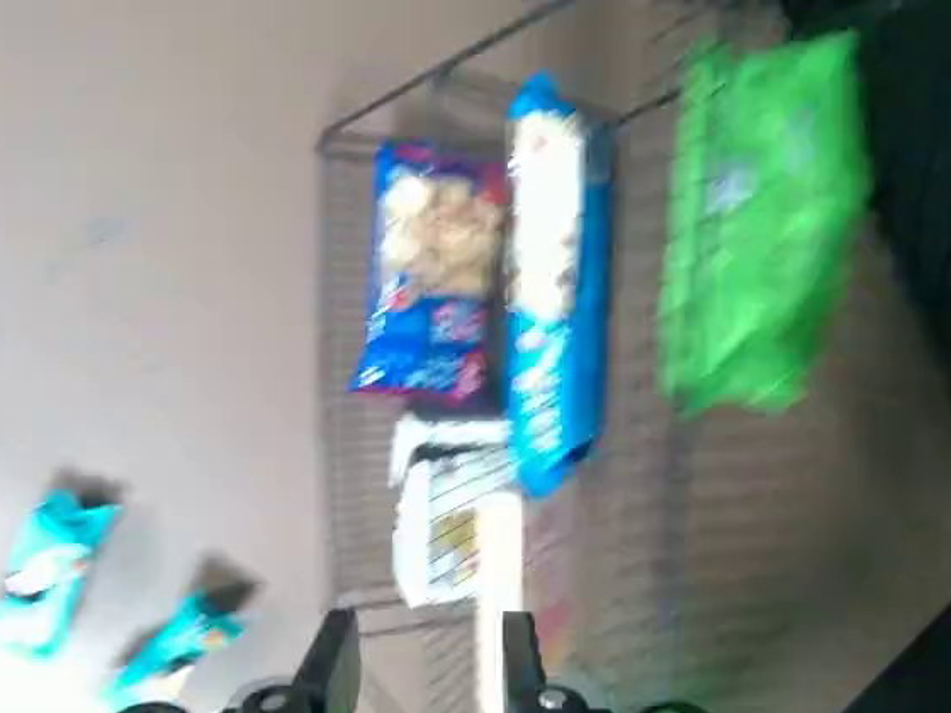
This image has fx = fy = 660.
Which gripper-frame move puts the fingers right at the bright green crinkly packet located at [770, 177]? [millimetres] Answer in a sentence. The end effector reaches the bright green crinkly packet located at [770, 177] with its fingertips after moving 103 mm to the right, 121 mm up and 64 mm forward.
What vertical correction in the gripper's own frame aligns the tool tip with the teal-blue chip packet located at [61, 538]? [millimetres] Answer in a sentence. The TCP, moving up or down in the tool frame to center on the teal-blue chip packet located at [61, 538], needs to go 80 mm down.
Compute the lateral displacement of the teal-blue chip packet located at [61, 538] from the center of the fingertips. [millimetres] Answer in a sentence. Taken left-right from the claw, the teal-blue chip packet located at [61, 538] is located 298 mm to the left.
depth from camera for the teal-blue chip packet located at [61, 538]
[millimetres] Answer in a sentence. The depth of the teal-blue chip packet located at [61, 538] is 490 mm.
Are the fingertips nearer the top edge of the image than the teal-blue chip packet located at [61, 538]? No.
